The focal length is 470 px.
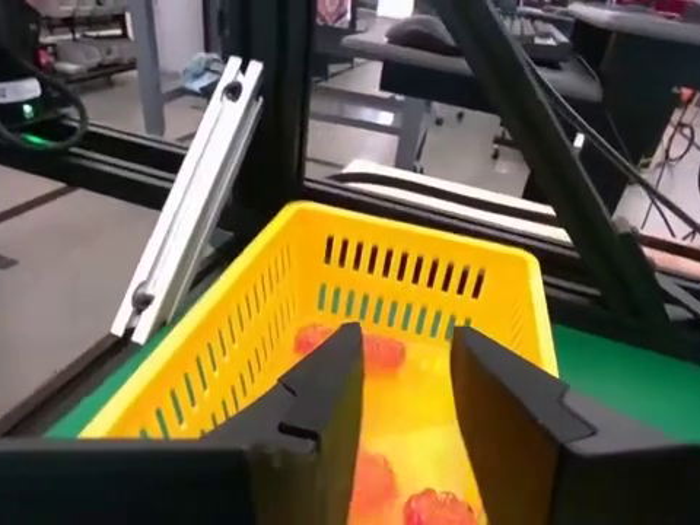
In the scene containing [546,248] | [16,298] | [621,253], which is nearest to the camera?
[621,253]

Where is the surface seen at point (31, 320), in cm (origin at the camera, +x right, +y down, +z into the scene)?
(-81.7, 14.8, 123.4)

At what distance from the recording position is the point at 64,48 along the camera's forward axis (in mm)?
2920

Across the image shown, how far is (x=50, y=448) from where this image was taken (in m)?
0.035

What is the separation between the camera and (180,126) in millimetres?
2230

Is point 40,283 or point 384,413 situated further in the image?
point 40,283

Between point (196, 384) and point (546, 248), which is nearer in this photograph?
point (196, 384)

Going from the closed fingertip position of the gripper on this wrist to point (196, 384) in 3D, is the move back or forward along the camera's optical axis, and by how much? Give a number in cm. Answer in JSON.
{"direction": "forward", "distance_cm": 3.8}

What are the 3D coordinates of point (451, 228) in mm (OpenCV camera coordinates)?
(65, -22, 300)

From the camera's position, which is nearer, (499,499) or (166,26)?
(499,499)

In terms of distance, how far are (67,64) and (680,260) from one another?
3.393 m

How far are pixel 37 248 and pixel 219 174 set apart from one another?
1562mm

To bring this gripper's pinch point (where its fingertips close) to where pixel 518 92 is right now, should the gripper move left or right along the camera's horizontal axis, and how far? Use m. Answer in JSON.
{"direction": "right", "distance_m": 0.064}

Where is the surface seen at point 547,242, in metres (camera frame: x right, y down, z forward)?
(0.117, -0.012, 0.276)

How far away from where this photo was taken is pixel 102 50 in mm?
3013

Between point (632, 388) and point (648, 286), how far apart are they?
0.175 feet

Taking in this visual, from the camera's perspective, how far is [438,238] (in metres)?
0.203

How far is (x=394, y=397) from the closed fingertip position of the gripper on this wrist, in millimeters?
93

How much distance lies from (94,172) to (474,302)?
0.926 feet

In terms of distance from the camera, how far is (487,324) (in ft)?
0.679

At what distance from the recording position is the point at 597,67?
2.037 ft

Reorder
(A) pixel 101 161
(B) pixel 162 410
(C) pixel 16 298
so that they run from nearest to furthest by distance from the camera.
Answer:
(B) pixel 162 410 → (A) pixel 101 161 → (C) pixel 16 298

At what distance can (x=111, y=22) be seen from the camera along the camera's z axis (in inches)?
124.49

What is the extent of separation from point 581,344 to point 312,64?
0.211 metres

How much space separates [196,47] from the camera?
2289 mm

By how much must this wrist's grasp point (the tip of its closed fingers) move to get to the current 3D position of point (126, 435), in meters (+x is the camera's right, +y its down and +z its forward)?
(-0.070, 0.024, 0.009)

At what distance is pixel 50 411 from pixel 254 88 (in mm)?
178
